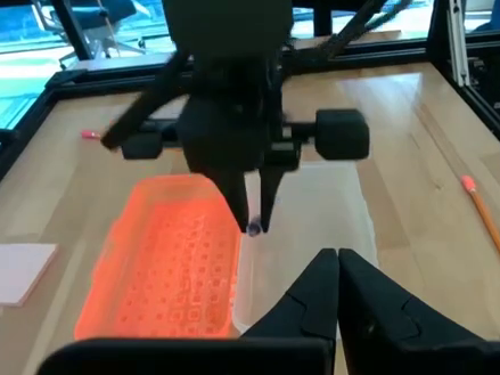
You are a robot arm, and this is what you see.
Question: If someone crossed the orange lid over to the gripper's opposite side, would it move right or left as seen by the camera?
Answer: right

Question: In normalised coordinates running from -1 at the right edge to +1 at the left edge, is the orange lid's horizontal coordinate positive or negative?
Answer: positive

